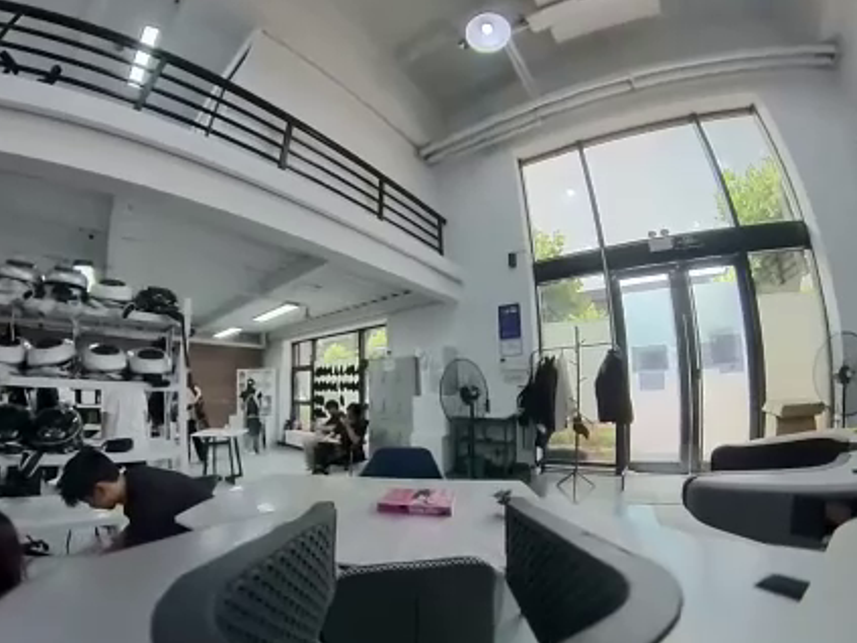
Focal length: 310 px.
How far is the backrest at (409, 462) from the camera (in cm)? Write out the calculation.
True size ≈ 33.9 cm
Edges: (370, 461), (437, 464)
Size in pixels = √((437 - 370)² + (464 - 461)²) = 67 px
Distance = focal length × true size / size in pixels = 310 × 33.9 / 67 = 156.9 cm
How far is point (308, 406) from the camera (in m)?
5.724
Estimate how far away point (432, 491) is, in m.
1.072
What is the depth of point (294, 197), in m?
2.280
